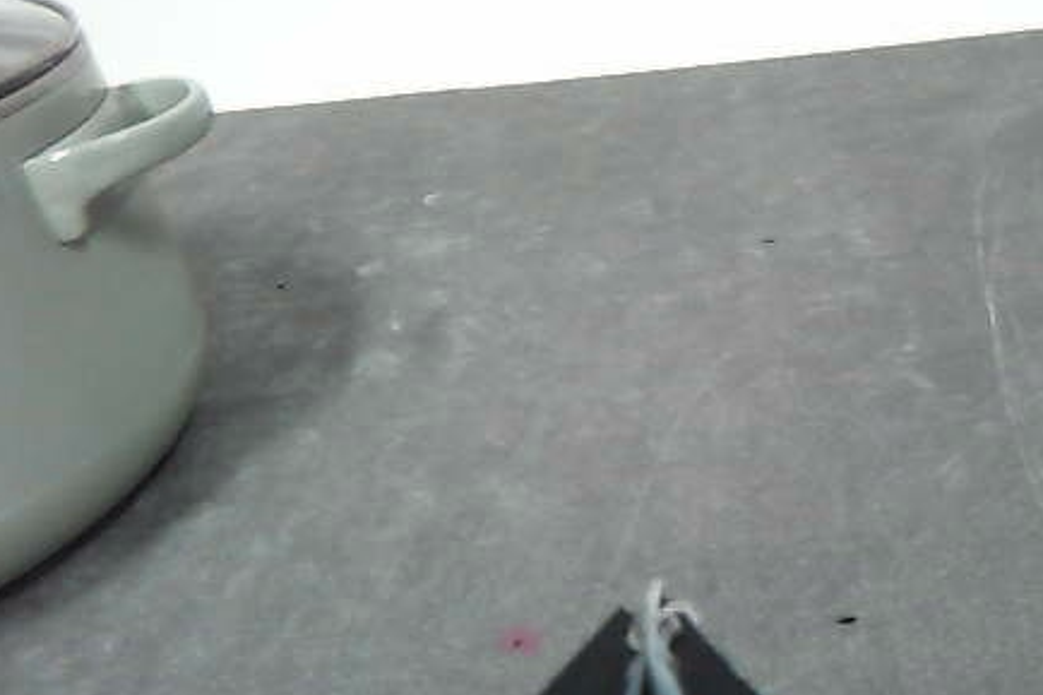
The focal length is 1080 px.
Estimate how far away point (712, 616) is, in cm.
29.4
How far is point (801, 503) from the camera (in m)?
0.330
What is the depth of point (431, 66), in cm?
71.8
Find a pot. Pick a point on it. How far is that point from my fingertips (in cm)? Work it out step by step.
Where the fingertips would meet: pixel (667, 682), depth ≈ 12.3 cm
Pot: pixel (39, 316), depth ≈ 29.9 cm
Forward = object depth - fingertip depth = 29.9 - 12.3 = 17.6 cm
Right of the fingertips ≈ -17.1 cm
Down from the fingertips ≈ -5.9 cm
Total distance = √(forward² + right² + down²) = √(17.6² + (-17.1)² + (-5.9)²) = 25.2 cm
